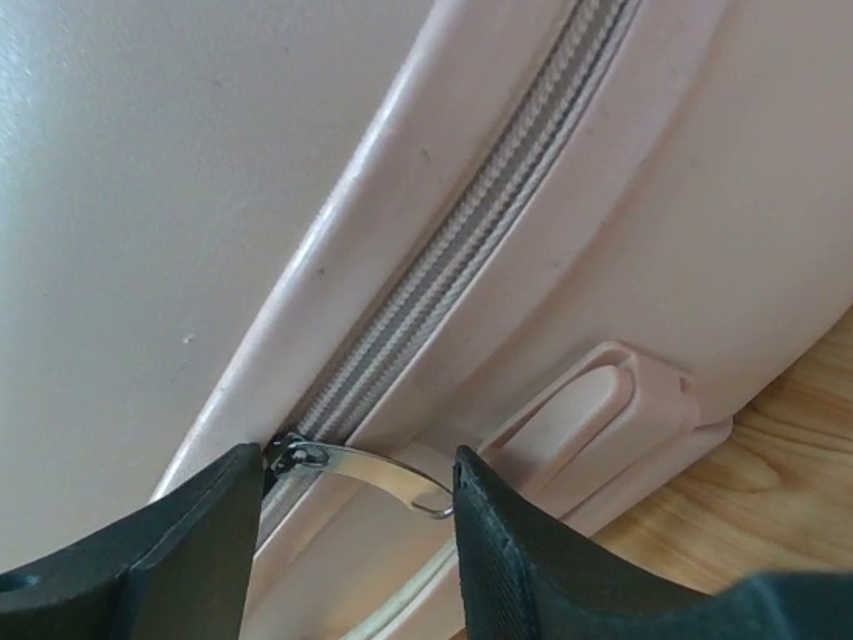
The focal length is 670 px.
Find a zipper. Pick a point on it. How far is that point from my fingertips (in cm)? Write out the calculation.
Where the fingertips would meet: at (351, 458), depth ≈ 14.9 cm
Zipper: at (377, 357), depth ≈ 13.1 cm
Ahead = object depth - fingertip depth = 13.1 - 14.9 = -1.8 cm
Right of the fingertips ≈ 0.6 cm
Down from the fingertips ≈ -2.2 cm
Distance = √(ahead² + right² + down²) = √((-1.8)² + 0.6² + (-2.2)²) = 2.9 cm
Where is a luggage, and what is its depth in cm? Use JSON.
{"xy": [372, 234], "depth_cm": 11.2}
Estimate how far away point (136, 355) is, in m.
0.137
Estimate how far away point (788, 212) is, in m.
0.124
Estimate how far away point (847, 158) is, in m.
0.122
